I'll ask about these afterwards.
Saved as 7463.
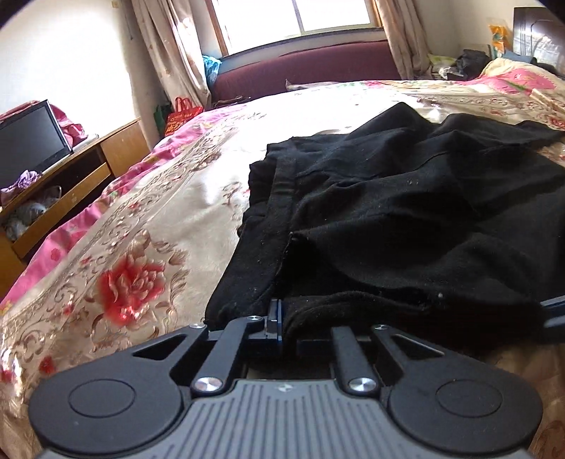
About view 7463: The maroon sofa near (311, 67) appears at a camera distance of 1.790 meters.
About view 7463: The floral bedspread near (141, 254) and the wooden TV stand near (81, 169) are 1.075 meters apart.
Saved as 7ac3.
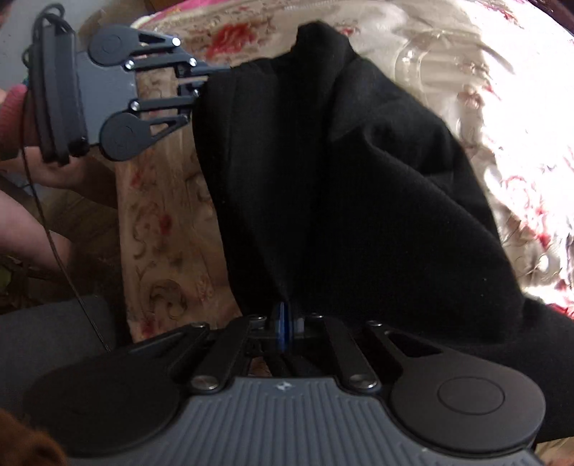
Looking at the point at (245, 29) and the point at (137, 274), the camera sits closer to the point at (137, 274).
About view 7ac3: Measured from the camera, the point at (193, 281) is 0.210 meters away.
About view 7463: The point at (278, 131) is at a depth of 0.477 meters.
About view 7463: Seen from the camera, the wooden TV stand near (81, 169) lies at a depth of 0.917 meters.
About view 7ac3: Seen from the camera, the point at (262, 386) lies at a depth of 0.053 meters.
